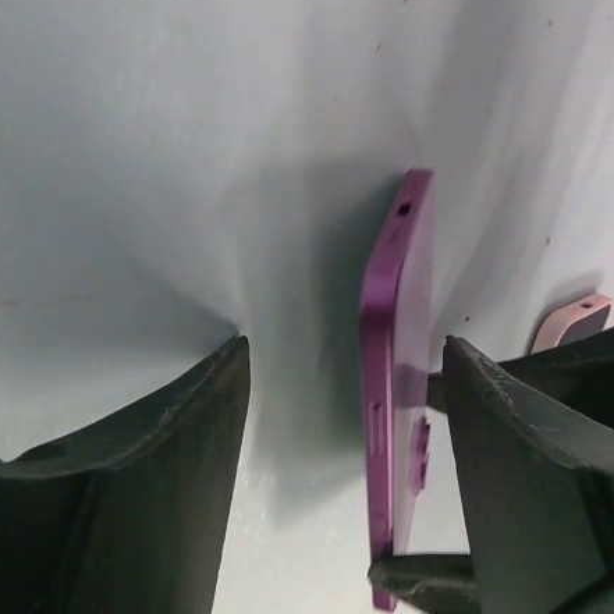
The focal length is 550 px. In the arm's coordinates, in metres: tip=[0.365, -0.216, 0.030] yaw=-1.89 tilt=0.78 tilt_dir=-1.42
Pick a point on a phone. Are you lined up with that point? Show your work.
Phone: pixel (393, 364)
Going straight down, the gripper lands at: (299, 312)
Offset right in the image ≈ -0.003 m
Offset up in the image ≈ 0.009 m, ignoring height (the point only appears below the landing spot because of the viewpoint)
Image right, in the arm's axes = (cos(yaw), sin(yaw)) = (cos(-1.89), sin(-1.89)) = (-0.314, -0.949)
Image up, in the arm's axes = (-sin(yaw), cos(yaw)) = (0.949, -0.314)
Move = offset right × image right + offset up × image up = -0.003 × (-0.314, -0.949) + 0.009 × (0.949, -0.314) = (0.009, 0.000) m
New position = tip + move = (0.365, -0.216) + (0.009, 0.000) = (0.374, -0.216) m
Distance to move = √(0.009² + 0.000²) = 0.009 m
Lined up (within 0.02 m)? 0.009 < 0.02, so yes
